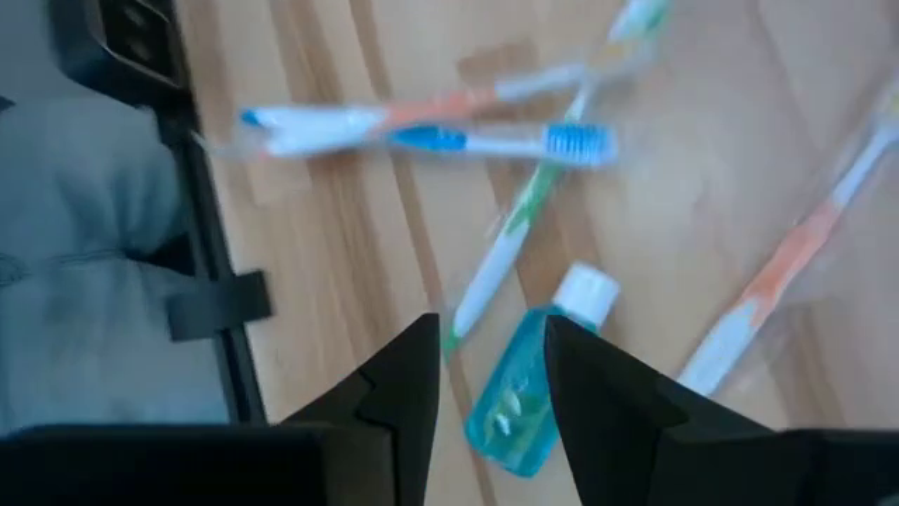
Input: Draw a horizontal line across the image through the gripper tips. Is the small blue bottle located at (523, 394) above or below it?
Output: Below
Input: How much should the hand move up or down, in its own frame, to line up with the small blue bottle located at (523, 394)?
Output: 6.7 cm down
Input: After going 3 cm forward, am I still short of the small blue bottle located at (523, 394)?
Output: Yes
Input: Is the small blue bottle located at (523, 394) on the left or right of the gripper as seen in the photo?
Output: Right!
